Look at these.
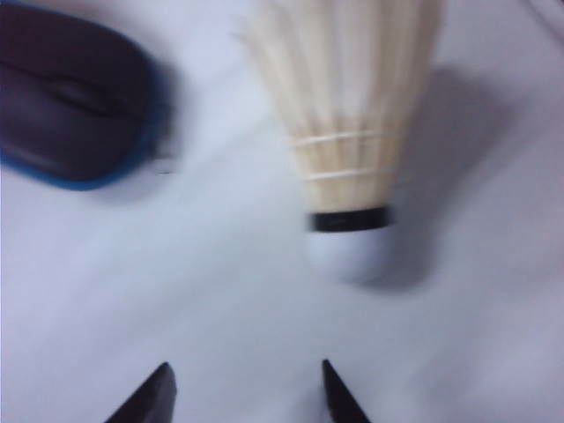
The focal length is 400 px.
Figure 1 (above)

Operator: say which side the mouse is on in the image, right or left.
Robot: left
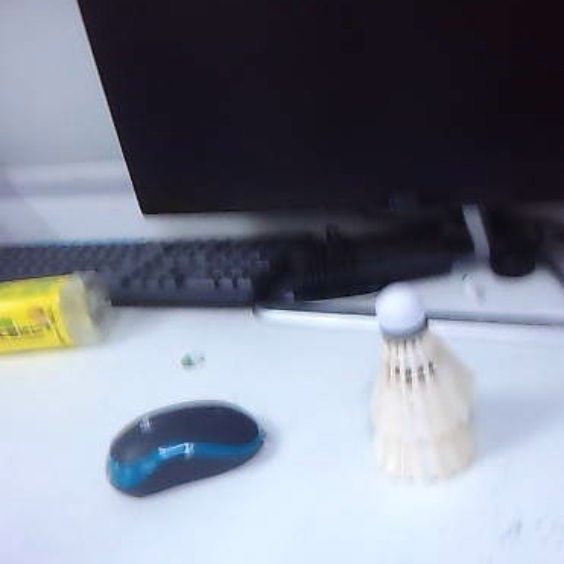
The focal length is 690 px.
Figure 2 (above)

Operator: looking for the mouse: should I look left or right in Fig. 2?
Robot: left
